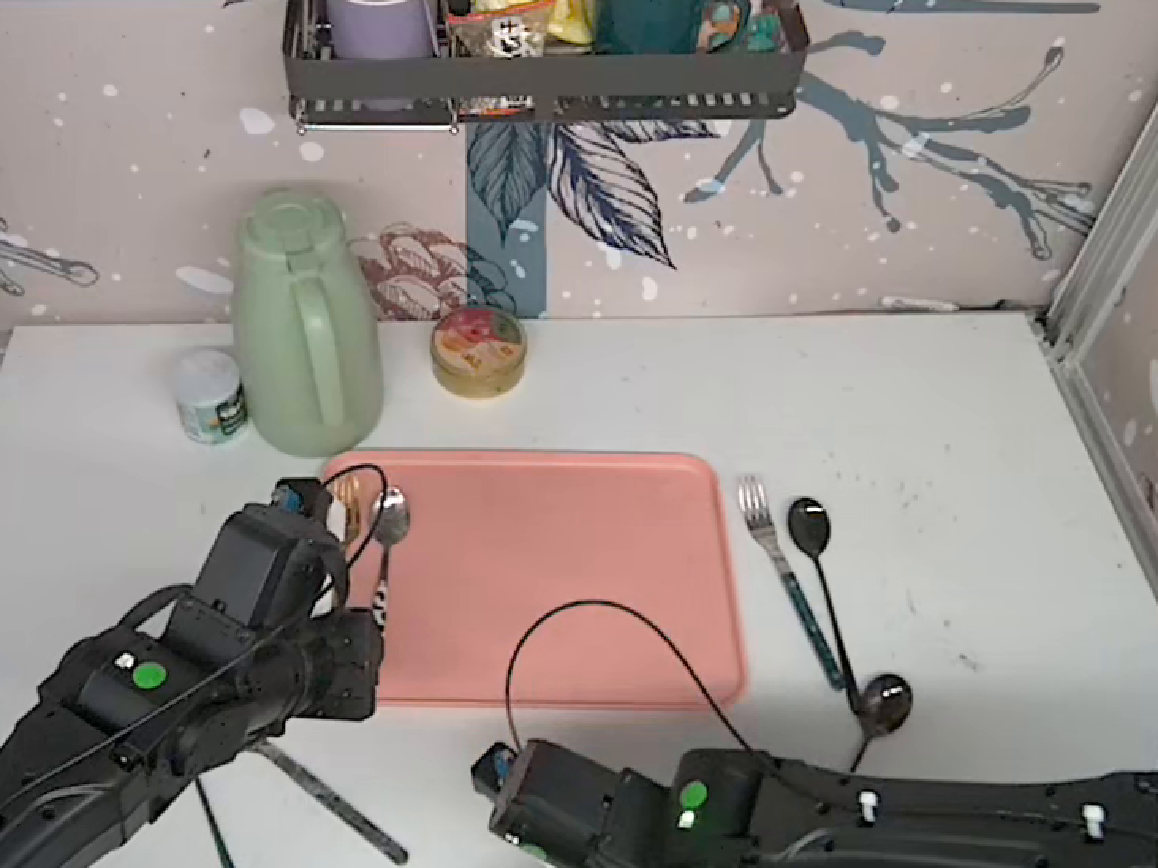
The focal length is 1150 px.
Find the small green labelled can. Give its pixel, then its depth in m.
(212, 403), 1.109 m
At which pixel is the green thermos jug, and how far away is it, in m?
(307, 321), 0.958 m
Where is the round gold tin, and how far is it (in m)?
(476, 351), 1.173 m
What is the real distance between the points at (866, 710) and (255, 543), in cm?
58.5
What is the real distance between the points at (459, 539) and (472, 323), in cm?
26.0
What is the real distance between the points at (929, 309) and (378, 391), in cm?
62.6
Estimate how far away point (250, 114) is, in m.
1.091
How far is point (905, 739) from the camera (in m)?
0.933
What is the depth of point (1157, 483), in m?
1.138
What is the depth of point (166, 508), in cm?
110.3
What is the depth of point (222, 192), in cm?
115.7
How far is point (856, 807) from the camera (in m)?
0.543
